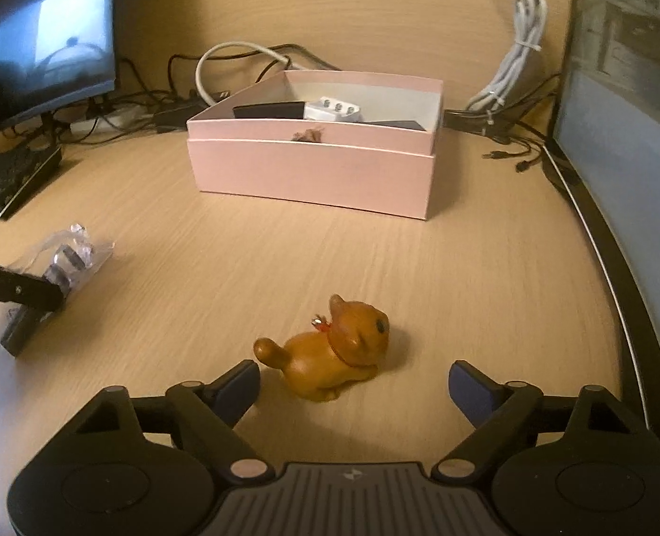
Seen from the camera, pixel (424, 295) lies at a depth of twenty centimetres.
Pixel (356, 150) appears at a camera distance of twenty-three centimetres.
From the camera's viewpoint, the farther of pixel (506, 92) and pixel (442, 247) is pixel (506, 92).
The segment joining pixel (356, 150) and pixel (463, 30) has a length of twenty-seven centimetres.
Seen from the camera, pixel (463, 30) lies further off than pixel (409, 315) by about fourteen centimetres.
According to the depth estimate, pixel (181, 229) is twenty-six centimetres from the camera.
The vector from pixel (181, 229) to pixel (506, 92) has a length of thirty-seven centimetres.
